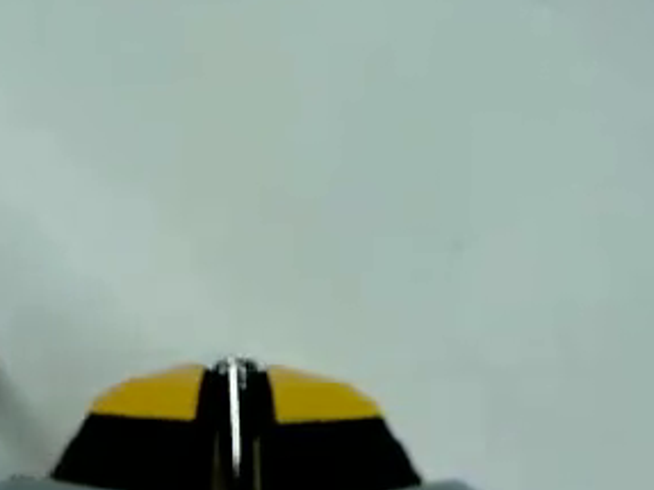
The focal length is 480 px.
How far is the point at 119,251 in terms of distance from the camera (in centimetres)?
13.8

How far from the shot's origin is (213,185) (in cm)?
15.3

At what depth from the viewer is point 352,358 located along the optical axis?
137 mm

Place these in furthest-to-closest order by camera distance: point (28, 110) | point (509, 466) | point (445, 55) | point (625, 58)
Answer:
point (625, 58)
point (445, 55)
point (28, 110)
point (509, 466)

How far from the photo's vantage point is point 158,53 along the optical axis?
176 mm

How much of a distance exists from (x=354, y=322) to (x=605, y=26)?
0.24 meters

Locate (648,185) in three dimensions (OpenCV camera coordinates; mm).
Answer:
(150, -17, 185)

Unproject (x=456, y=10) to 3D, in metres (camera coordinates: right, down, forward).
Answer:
(0.071, -0.114, 0.217)

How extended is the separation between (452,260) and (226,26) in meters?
0.14

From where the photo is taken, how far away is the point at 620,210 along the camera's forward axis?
176 millimetres

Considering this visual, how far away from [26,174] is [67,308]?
0.06 meters

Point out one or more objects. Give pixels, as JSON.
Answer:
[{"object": "slim metal pin", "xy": [235, 411]}]

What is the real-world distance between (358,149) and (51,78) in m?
0.13

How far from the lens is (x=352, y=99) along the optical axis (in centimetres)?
17.9

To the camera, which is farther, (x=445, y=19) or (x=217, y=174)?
(x=445, y=19)

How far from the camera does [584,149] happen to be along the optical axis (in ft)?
0.61

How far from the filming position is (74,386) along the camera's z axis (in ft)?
0.39

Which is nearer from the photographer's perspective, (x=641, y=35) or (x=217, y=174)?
(x=217, y=174)
